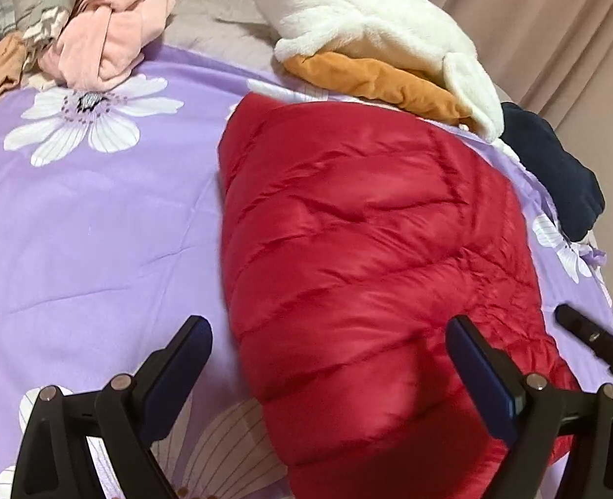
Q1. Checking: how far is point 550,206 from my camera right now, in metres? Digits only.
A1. 0.456

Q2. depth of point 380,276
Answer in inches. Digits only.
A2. 5.1

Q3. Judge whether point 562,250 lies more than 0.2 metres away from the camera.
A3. yes

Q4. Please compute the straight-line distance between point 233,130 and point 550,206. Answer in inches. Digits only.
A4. 23.2

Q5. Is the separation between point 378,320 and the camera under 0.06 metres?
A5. no

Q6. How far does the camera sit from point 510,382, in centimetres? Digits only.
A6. 6.5

